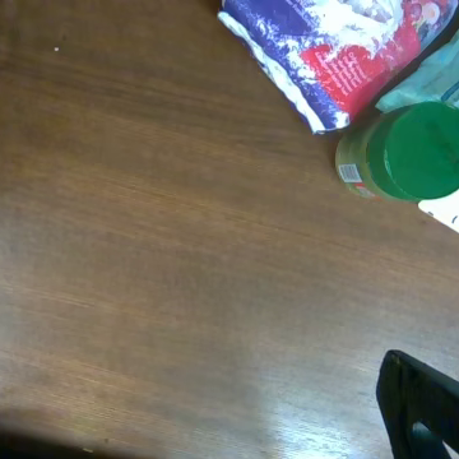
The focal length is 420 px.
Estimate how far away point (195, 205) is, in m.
0.356
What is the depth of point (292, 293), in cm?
36.8
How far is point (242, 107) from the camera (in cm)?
34.9
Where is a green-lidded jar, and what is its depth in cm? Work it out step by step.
Pixel: (407, 160)
Edges: (396, 111), (421, 199)
Span in pixels = √((421 - 396)² + (199 - 111)²) = 91 px
True span ≈ 6.1 cm
Depth = focal length × true span / span in pixels = 420 × 6.1 / 91 = 28.2 cm
